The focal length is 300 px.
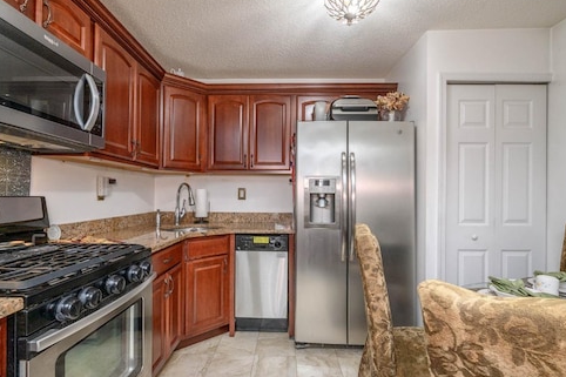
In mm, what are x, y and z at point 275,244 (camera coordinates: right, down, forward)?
(-68, 481, 2544)

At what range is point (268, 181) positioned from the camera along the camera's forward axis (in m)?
3.17

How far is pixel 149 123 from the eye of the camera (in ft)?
7.67

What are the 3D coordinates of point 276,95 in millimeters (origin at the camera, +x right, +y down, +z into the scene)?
(-66, -881, 2893)

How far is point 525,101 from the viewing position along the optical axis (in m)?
2.24

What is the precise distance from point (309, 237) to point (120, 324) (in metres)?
1.38

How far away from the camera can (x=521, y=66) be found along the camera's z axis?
2.20 metres

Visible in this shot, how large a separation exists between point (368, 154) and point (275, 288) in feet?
4.40

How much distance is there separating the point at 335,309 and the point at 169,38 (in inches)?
96.1

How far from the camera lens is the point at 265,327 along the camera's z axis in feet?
8.47

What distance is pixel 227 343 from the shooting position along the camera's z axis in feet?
7.82

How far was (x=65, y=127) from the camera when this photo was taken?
1.31 m

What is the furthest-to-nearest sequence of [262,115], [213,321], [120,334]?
[262,115] → [213,321] → [120,334]

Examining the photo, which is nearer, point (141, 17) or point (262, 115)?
point (141, 17)

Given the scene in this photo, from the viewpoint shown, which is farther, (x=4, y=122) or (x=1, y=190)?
(x=1, y=190)

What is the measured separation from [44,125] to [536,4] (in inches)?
109

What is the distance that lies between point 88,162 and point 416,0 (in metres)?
2.33

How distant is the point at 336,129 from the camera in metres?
2.32

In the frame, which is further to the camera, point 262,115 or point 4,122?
point 262,115

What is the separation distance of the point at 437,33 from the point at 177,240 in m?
2.37

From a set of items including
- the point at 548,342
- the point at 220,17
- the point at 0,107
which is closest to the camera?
the point at 548,342

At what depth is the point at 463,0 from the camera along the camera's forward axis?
6.13 feet

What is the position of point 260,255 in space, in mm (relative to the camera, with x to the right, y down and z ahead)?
(-198, 570, 2539)
